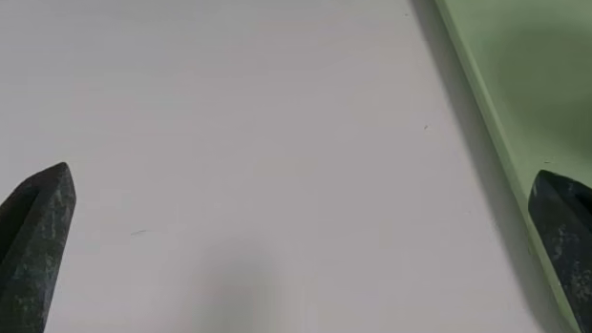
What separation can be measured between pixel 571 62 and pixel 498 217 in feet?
0.292

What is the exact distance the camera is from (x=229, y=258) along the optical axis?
233 millimetres

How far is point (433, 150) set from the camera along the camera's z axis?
0.264 metres

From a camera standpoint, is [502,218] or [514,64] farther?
[514,64]

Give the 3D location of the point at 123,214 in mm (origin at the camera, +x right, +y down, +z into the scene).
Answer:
(-68, 19, 238)

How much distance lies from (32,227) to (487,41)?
0.242 m

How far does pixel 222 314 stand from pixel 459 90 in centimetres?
14.5

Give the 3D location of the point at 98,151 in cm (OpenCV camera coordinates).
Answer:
(-8.2, -0.6, 25.0)

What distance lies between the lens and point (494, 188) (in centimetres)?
25.7

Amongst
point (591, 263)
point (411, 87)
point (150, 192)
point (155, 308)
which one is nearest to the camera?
point (591, 263)

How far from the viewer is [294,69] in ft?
0.914

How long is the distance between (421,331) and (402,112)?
96 millimetres

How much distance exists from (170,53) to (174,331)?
12.6cm

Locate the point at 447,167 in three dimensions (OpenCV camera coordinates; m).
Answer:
(0.062, 0.001, 0.260)

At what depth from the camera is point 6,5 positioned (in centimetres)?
28.4

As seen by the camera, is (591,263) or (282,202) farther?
(282,202)

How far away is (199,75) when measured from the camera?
0.895ft

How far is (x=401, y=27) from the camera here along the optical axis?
0.296 metres

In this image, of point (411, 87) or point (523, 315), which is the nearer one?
point (523, 315)

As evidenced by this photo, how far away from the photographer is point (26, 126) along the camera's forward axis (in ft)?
0.831

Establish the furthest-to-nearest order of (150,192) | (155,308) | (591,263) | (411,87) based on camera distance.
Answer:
(411,87) → (150,192) → (155,308) → (591,263)

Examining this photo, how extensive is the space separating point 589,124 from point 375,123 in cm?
9.2

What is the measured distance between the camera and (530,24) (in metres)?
0.299
